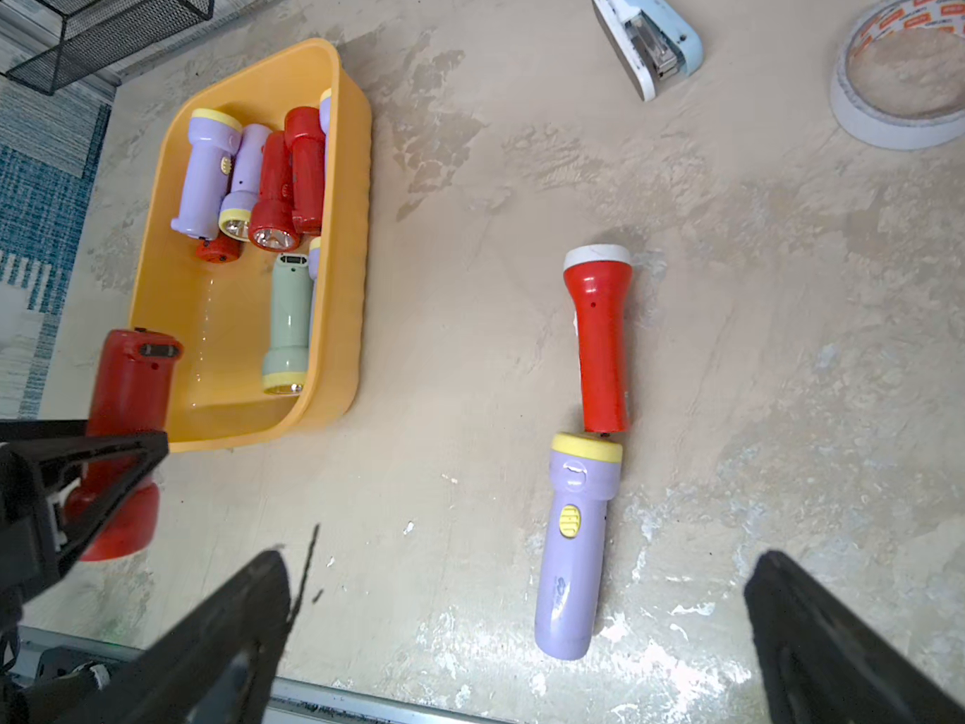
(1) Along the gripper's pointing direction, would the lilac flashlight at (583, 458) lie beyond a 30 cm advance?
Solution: No
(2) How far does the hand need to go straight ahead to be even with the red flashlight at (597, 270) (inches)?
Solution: Something like 9.2 in.
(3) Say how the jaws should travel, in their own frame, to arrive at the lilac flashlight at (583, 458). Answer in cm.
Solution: Move 3.6 cm right, 11.6 cm down and 16.3 cm forward.
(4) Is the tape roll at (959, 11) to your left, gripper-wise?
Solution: No
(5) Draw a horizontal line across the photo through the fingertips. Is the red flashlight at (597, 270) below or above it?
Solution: The red flashlight at (597, 270) appears above the fingertips in the photo.
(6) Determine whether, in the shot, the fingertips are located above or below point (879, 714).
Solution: The fingertips appear above point (879, 714) in the shot.
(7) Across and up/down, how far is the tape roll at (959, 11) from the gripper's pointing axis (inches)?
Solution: In the gripper's own frame, pointing the fingers straight at the tape roll at (959, 11) calls for a shift of 10.6 in right and 4.5 in up.
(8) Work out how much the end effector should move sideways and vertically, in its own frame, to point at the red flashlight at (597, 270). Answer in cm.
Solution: To line the gripper up with the red flashlight at (597, 270) in its own frame, it should move 4.8 cm right and 2.9 cm down.
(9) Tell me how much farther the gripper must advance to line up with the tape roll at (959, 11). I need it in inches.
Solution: That'd be 11.1 in.
